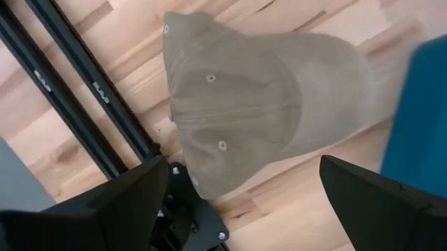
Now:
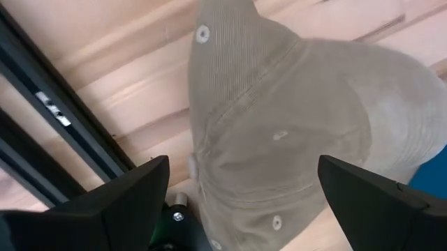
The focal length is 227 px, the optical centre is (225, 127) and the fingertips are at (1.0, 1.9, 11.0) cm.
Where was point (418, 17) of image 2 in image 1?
[335, 11]
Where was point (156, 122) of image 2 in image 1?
[160, 103]
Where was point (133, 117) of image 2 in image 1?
[147, 100]
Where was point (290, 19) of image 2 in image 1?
[240, 24]
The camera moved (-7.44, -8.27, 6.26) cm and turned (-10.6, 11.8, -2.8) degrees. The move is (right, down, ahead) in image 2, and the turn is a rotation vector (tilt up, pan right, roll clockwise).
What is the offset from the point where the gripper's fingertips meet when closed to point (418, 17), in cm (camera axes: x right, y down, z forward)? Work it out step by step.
Match in image 1: (335, 11)
Lens distortion: small
Without the rotation = (335, 11) rotated by (10.6, -11.8, 2.8) degrees = (297, -31)
Disparity in x = 297 - 418 = -121 px
Pixels from centre = 297 - 225 = 72 px
Depth = (focal length * move right - pixels from centre * move ahead) / disparity = (227 * (-7.44) - 72 * 6.26) / (-121) = (-1688.88 - 450.72) / (-121) = -2139.6 / (-121) = 17.7 cm
Right of the camera: about 15.2 cm
Down from the camera: about -8.7 cm
From the fingertips = (right, down, depth) - fingertips = (15.2, -8.7, 17.7) - (1.0, 1.9, 11.0) = (14.2, -10.6, 6.7) cm
Between the fingers? no
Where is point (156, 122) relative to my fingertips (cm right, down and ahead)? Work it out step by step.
Match in image 1: (160, 103)
Lens distortion: small
Without the rotation = (160, 103) rotated by (10.6, -11.8, 2.8) degrees = (104, 50)
Disparity in y = 50 - 122 = -72 px
Pixels from centre = 50 - 127 = -77 px
Depth = (focal length * move down - pixels from centre * move ahead) / disparity = (227 * (-8.27) - (-77) * 6.26) / (-72) = (-1877.29 - (-482.02)) / (-72) = -1395.27 / (-72) = 19.4 cm
Right of the camera = (x - centre x) * depth / focal length = (156 - 225) * 19.4 / 227 = -5.9 cm
Down from the camera = (y - centre y) * depth / focal length = (122 - 127) * 19.4 / 227 = -0.4 cm
From the fingertips = (right, down, depth) - fingertips = (-5.9, -0.4, 19.4) - (1.0, 1.9, 11.0) = (-6.9, -2.3, 8.4) cm
Between the fingers? no
